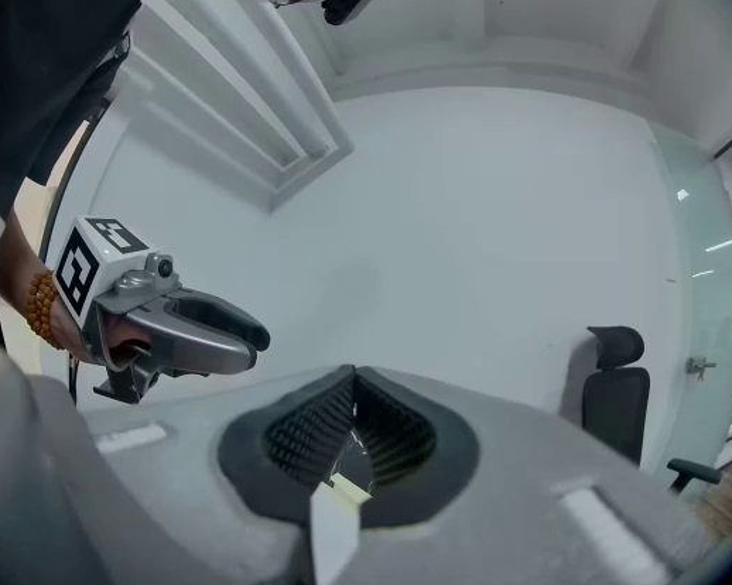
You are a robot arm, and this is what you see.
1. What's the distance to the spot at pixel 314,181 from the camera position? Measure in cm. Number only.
121.4
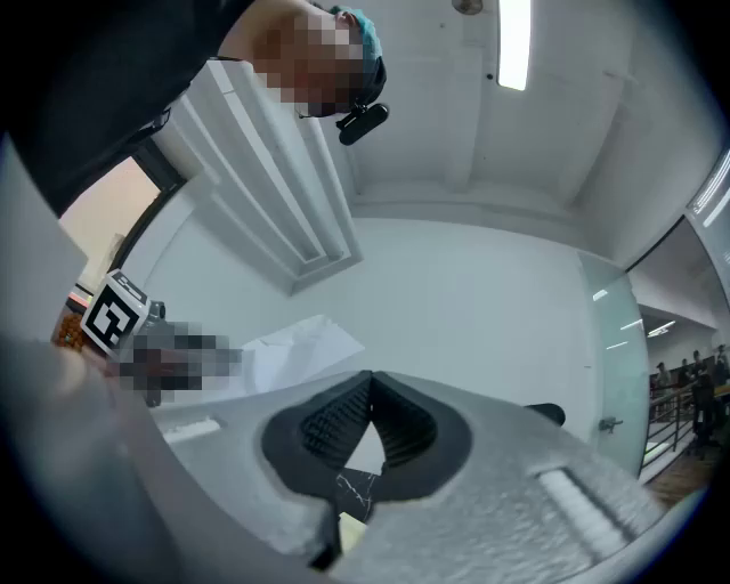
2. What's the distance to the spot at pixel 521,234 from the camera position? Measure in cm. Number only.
122.5
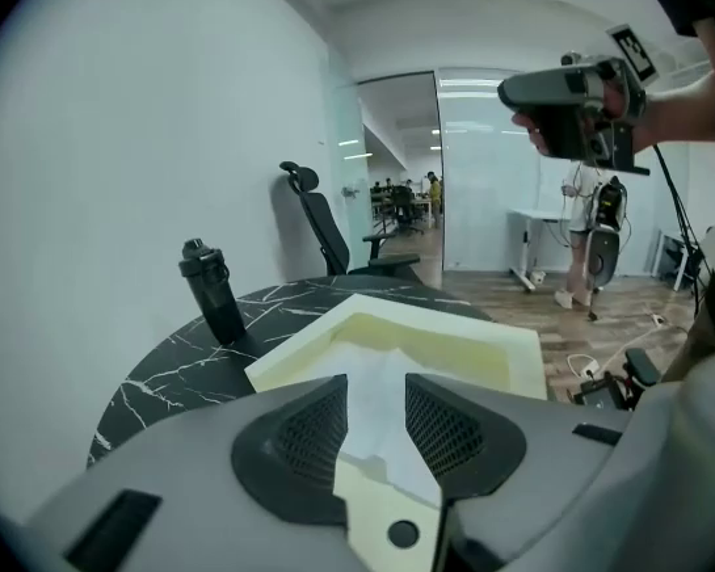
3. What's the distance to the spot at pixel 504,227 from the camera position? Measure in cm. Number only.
171.9
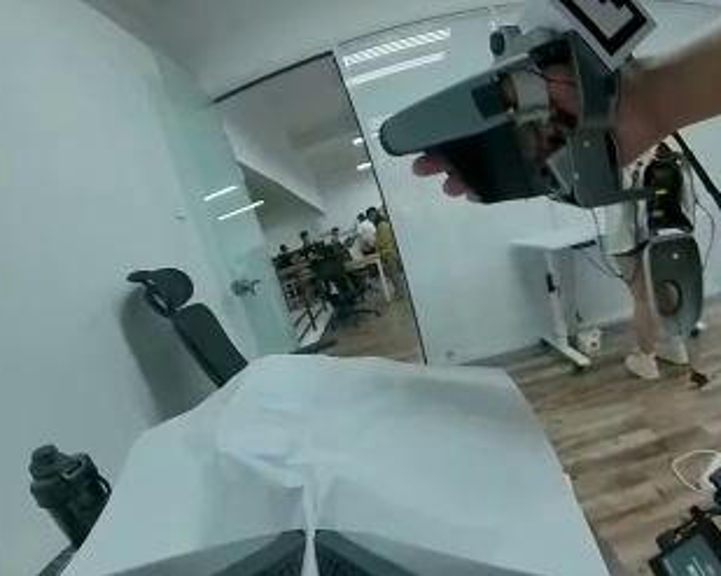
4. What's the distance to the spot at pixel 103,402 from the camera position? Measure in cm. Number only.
78.2
